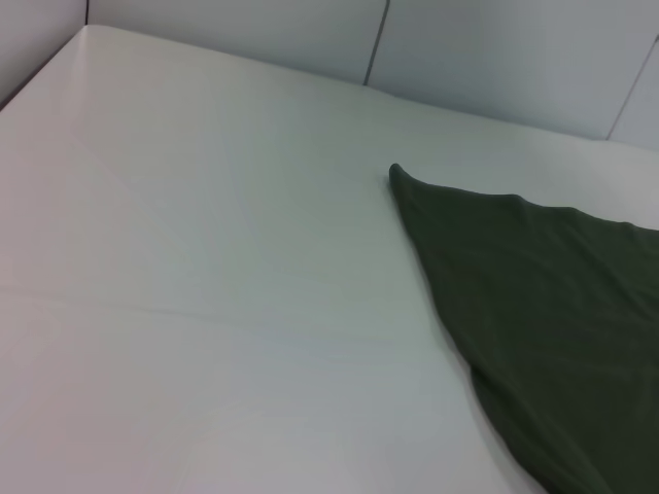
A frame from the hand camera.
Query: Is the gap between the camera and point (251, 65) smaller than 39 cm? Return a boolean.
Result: false
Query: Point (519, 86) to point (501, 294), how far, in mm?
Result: My estimate is 546 mm.
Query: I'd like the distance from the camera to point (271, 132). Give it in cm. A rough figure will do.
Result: Roughly 65 cm.
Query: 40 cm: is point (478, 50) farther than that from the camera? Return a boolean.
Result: true
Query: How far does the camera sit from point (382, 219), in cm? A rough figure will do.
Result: Close to 54 cm.
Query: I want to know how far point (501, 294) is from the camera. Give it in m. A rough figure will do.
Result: Estimated at 0.47 m.
